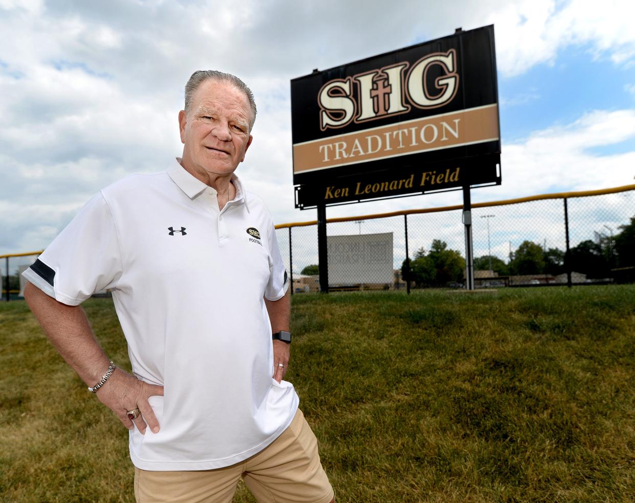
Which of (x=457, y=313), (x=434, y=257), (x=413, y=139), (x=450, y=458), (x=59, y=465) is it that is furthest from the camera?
(x=434, y=257)

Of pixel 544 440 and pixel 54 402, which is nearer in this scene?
pixel 544 440

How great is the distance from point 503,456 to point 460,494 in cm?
61

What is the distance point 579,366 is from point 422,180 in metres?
5.09

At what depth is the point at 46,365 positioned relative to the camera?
6.95 metres

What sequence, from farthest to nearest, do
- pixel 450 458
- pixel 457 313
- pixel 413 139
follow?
pixel 413 139 → pixel 457 313 → pixel 450 458

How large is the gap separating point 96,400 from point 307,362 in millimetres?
2839

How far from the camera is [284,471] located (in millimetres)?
1705

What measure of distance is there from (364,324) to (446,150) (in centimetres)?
432

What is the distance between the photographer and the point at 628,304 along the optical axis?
5.84 meters

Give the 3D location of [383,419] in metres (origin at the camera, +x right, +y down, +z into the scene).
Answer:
(0.66, 1.67, 4.17)

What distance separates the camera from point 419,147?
882cm

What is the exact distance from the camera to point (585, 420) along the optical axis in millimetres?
3857

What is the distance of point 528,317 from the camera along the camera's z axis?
583cm

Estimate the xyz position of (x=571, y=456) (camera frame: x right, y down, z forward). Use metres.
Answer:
(2.11, 1.70, 3.47)

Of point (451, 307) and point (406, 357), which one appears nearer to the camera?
point (406, 357)

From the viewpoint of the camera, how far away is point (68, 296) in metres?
1.40

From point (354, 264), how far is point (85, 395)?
5794 millimetres

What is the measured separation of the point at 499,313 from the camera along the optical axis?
606cm

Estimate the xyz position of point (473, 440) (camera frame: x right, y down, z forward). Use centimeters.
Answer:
(139, 170, 375)

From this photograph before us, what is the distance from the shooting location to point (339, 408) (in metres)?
4.48

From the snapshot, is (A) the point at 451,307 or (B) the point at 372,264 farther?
(B) the point at 372,264

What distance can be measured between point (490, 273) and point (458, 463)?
14.6 metres
